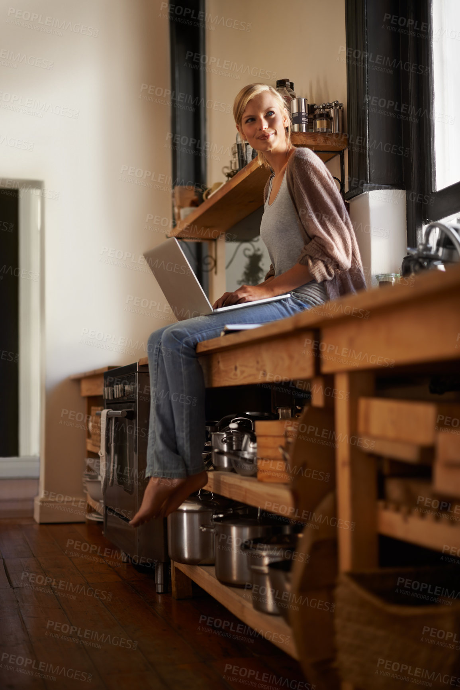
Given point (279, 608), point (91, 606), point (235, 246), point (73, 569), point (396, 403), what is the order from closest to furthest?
point (396, 403) → point (279, 608) → point (91, 606) → point (73, 569) → point (235, 246)

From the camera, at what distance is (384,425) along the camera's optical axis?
40.8 inches

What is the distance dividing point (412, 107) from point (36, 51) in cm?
256

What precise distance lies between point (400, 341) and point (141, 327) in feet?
9.79

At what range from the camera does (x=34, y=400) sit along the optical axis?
4.06m

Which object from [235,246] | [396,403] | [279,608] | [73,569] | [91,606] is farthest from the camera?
[235,246]

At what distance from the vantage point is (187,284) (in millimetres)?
1957

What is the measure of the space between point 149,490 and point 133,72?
3027mm

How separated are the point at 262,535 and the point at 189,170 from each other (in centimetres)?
281

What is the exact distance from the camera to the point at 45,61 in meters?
3.89

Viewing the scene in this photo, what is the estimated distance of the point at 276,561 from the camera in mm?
1460

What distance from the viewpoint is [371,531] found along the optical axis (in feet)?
3.63

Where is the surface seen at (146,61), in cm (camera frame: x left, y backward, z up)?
(49, -404, 168)

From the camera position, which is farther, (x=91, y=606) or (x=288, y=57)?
(x=288, y=57)

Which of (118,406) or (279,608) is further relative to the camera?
(118,406)

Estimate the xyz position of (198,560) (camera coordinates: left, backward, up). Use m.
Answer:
(0.09, -1.97, -0.63)

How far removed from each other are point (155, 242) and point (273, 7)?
1.41 metres

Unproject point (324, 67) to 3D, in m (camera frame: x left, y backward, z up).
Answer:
(-0.35, -2.52, 1.03)

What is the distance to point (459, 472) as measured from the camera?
0.89 m

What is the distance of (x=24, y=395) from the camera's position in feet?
13.3

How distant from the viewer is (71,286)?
380 cm

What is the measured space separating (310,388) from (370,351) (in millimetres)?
609

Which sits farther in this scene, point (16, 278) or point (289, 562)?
point (16, 278)
